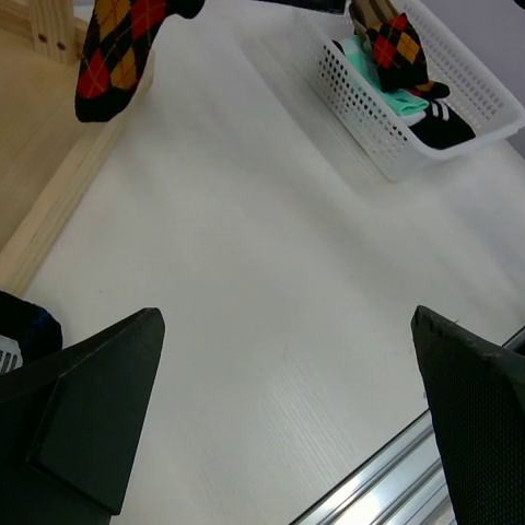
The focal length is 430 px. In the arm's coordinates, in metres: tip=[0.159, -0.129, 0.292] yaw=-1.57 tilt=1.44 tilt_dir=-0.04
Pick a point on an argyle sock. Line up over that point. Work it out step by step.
Argyle sock: at (125, 26)
Going straight down, the gripper lands at: (190, 446)
Error right in the picture ≈ -0.108 m
Error up in the picture ≈ 0.279 m
Picture right, in the arm's axes = (cos(yaw), sin(yaw)) = (cos(-1.57), sin(-1.57)) = (0.001, -1.000)
Picture up, in the arm's axes = (-sin(yaw), cos(yaw)) = (1.000, 0.001)
Move = error right × picture right + error up × picture up = -0.108 × (0.001, -1.000) + 0.279 × (1.000, 0.001) = (0.279, 0.108) m
Target = tip + move = (0.159, -0.129) + (0.279, 0.108) = (0.438, -0.021) m
Length of the move = √(0.279² + 0.108²) = 0.299 m
Lined up before moving (within 0.02 m)? 0.299 ≥ 0.02, so no
